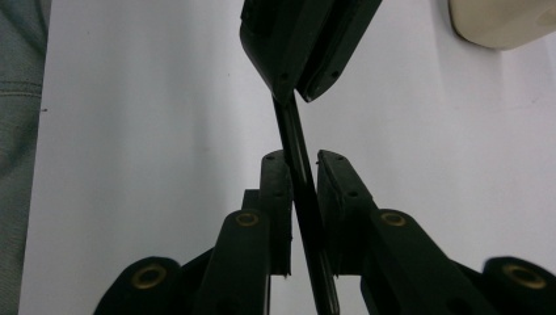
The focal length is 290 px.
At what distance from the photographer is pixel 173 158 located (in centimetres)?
14.4

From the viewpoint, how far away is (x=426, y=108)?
0.737ft

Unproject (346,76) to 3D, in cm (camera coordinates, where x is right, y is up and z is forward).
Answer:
(4.8, 5.6, 19.8)

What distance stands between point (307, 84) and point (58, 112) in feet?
0.382

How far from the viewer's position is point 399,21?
230 millimetres

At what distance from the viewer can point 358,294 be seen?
0.562 ft

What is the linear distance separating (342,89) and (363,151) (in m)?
0.044

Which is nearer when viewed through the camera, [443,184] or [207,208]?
[207,208]

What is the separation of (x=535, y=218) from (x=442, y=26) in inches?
7.57

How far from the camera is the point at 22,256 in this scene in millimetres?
118

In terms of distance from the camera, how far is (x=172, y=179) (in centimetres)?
14.2

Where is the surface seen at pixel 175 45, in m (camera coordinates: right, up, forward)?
(-0.056, 0.061, 0.155)

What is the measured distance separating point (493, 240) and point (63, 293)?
0.286 meters

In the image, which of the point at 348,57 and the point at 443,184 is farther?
the point at 443,184

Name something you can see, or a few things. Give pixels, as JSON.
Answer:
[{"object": "rod", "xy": [293, 129]}]

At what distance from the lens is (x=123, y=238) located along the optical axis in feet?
0.425

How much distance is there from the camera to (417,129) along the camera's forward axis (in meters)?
0.216

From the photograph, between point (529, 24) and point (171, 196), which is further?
point (529, 24)
